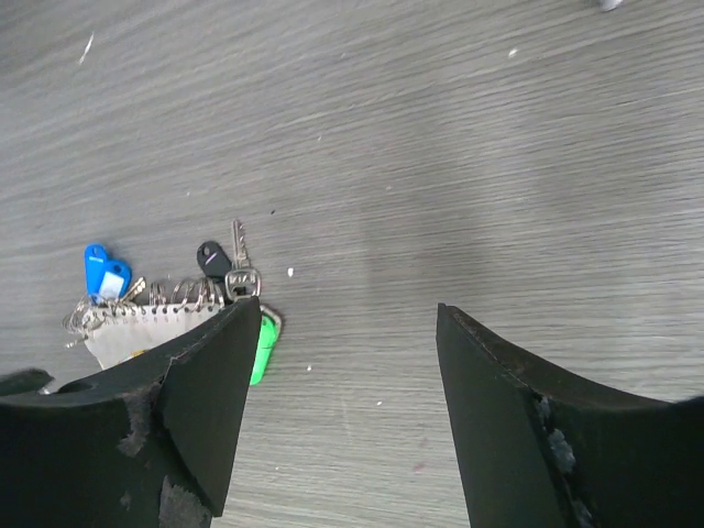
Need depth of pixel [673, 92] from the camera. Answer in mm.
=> Pixel [673, 92] lies at roughly 190 mm from the camera.
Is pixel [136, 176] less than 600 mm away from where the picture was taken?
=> yes
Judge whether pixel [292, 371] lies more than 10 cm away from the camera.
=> yes
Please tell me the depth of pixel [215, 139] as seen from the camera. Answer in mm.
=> The range from the camera to pixel [215, 139] is 286 mm.
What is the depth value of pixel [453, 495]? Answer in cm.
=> The depth of pixel [453, 495] is 24.4 cm.
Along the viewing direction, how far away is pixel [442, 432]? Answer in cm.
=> Looking through the camera, pixel [442, 432] is about 24.3 cm away.
